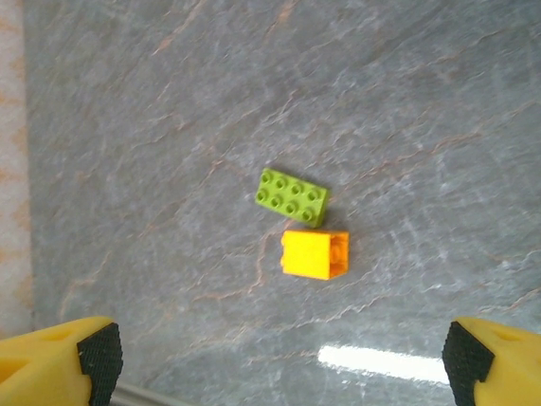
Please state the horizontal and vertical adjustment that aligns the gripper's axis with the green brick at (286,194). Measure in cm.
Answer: right by 0.5cm, down by 6.2cm
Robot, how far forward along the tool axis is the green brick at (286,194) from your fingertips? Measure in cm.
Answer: 20.6cm
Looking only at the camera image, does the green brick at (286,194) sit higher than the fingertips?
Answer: yes
